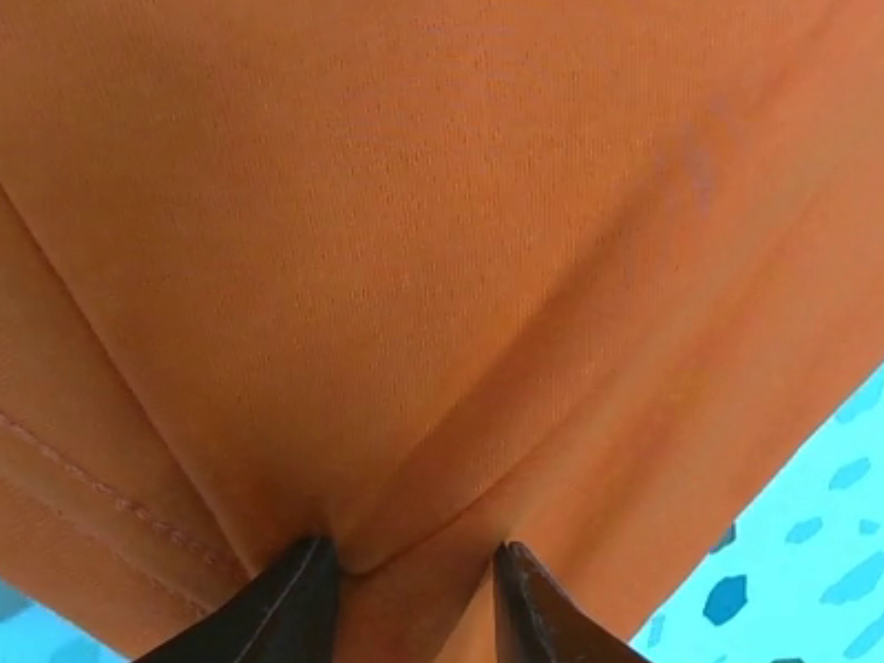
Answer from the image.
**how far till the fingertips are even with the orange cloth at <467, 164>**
0.026 meters more.

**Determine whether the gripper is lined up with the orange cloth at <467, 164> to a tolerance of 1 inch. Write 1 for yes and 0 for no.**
0

